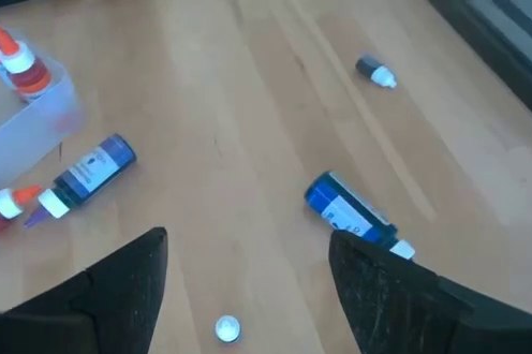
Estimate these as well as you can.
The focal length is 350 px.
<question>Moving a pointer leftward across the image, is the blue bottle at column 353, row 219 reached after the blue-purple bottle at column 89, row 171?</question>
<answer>no</answer>
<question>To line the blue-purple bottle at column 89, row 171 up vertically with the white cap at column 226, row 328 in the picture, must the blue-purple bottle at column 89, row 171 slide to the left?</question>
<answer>no</answer>
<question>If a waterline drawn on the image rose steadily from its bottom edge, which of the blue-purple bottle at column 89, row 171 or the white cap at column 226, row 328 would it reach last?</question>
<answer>the blue-purple bottle</answer>
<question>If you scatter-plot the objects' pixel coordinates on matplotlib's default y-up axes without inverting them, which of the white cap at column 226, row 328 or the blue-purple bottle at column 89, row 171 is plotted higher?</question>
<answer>the white cap</answer>
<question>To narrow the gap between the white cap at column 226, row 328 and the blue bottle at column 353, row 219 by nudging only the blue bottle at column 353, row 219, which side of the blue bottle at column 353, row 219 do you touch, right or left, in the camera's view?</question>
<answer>right</answer>
